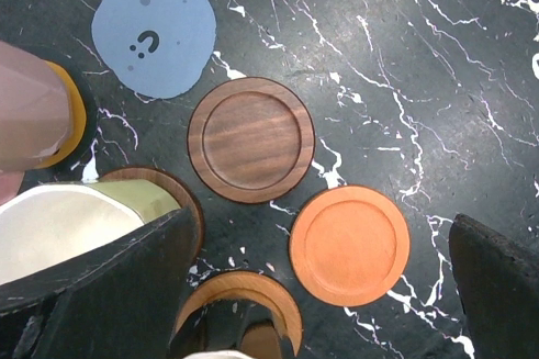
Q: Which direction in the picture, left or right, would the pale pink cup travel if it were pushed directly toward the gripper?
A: right
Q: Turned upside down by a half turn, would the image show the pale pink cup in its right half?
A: yes
